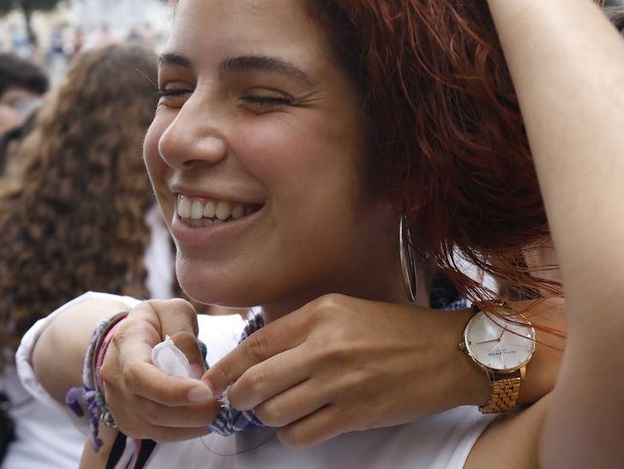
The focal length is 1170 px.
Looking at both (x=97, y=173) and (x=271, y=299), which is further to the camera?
(x=97, y=173)

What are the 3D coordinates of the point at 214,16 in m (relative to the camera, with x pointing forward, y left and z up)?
(1.40, 0.12, 0.26)

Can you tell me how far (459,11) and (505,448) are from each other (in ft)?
1.60

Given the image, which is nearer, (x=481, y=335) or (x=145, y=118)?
(x=481, y=335)

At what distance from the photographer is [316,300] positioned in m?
1.32

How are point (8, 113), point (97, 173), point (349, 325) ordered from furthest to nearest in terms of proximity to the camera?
point (8, 113) > point (97, 173) > point (349, 325)

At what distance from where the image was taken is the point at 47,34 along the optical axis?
59.4 m

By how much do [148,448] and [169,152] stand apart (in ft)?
1.42

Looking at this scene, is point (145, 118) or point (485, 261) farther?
point (145, 118)

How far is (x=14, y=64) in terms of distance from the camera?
16.7 feet

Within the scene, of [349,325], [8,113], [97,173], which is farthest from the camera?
[8,113]

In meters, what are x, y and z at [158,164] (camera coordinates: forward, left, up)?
(1.52, 0.20, 0.09)

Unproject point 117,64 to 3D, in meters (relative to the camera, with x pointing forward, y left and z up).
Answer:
(3.30, 0.55, 0.47)

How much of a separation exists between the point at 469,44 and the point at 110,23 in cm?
6204

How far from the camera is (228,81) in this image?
1.38 m

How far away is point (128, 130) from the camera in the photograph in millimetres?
3200

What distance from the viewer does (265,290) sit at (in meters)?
1.41

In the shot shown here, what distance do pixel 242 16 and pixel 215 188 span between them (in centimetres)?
21

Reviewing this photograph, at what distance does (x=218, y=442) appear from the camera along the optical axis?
153cm

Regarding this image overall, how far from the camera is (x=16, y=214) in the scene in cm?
315

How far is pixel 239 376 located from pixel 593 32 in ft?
1.75

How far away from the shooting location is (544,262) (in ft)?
4.98
